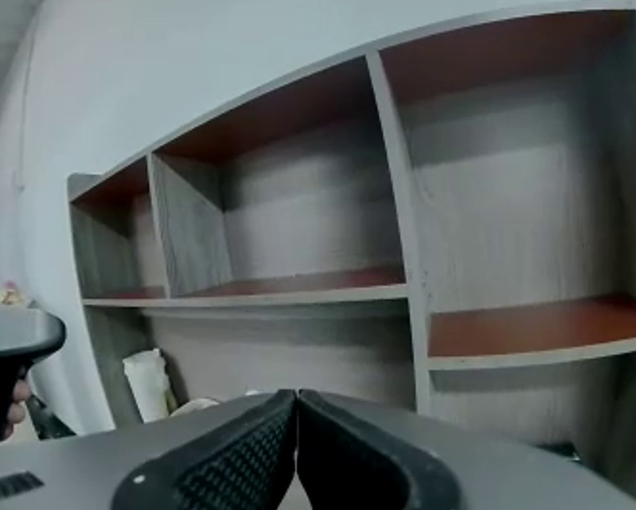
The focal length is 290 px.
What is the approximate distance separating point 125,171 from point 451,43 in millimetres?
459

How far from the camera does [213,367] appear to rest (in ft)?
1.696

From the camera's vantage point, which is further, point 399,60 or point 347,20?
point 347,20

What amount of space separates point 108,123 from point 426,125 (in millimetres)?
742

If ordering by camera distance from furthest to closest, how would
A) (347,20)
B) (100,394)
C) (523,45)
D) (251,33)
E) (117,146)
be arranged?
(100,394) → (117,146) → (251,33) → (347,20) → (523,45)

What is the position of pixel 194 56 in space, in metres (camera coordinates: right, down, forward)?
(-0.231, -0.379, 0.454)

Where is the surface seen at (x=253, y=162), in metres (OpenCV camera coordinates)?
(-0.099, -0.145, 0.430)

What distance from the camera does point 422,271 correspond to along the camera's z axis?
0.240 meters

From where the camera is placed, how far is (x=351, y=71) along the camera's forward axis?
0.810ft

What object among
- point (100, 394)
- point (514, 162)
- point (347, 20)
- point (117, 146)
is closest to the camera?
point (514, 162)

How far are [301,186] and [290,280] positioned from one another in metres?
0.136

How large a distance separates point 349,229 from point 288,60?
271 mm

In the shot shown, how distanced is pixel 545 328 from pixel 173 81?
696mm

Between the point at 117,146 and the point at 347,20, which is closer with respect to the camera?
the point at 347,20

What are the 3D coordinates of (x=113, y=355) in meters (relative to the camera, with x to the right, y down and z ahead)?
(-0.436, 0.221, 0.521)

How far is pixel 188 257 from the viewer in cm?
39.0

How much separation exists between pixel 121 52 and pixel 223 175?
1.740ft

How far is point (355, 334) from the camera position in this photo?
39.3cm

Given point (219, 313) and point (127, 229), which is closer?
point (219, 313)

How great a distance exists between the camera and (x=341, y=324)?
0.398 m

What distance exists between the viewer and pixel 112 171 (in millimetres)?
388

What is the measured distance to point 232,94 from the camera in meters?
0.426

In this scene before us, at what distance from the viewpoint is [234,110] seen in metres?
0.286
